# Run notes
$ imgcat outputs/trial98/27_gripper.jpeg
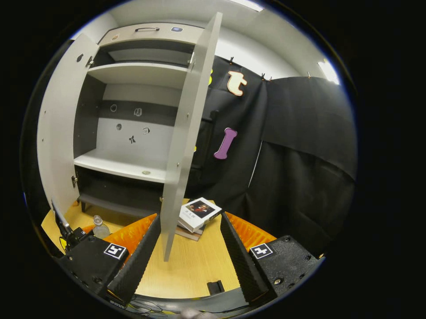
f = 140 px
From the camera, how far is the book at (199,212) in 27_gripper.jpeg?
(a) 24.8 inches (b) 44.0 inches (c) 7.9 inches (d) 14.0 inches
a
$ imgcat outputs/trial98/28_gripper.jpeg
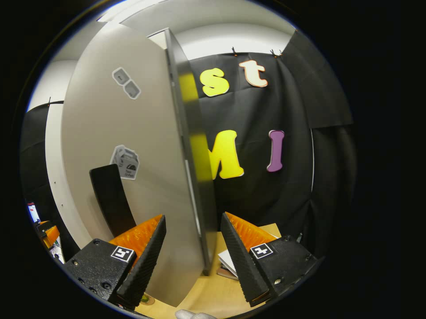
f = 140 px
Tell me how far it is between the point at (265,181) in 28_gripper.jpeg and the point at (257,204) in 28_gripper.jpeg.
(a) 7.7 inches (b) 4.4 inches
a
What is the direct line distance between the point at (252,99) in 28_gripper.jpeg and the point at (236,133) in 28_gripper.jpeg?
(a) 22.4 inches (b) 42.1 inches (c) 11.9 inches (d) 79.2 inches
c
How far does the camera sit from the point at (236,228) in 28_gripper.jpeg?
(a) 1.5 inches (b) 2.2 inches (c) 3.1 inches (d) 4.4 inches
d
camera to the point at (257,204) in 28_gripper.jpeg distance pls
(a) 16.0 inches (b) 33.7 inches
b
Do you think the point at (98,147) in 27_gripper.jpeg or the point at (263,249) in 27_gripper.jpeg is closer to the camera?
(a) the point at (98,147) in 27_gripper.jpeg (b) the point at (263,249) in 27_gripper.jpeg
b
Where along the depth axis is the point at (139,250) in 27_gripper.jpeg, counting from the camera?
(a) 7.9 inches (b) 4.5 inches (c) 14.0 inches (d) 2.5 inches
d
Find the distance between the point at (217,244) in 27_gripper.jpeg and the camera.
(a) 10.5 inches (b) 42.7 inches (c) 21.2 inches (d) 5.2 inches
c
